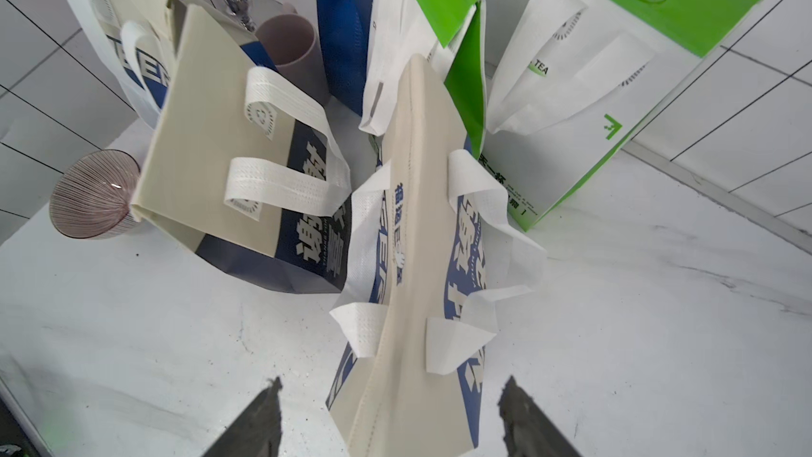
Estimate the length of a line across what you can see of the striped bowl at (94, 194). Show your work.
Actual size ~ 10.7 cm
Edge pixels: (91, 238), (96, 151)
Size in the image = sqrt((96 - 91)**2 + (238 - 151)**2) = 87 px
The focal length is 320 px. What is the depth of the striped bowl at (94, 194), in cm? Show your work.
Depth = focal length * actual size / size in the image = 320 * 10.7 / 87 = 39.4 cm
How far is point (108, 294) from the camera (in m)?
0.42
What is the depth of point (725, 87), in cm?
35.0
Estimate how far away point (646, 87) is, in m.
0.22
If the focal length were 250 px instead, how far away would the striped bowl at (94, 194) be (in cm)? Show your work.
Depth = focal length * actual size / size in the image = 250 * 10.7 / 87 = 30.7 cm
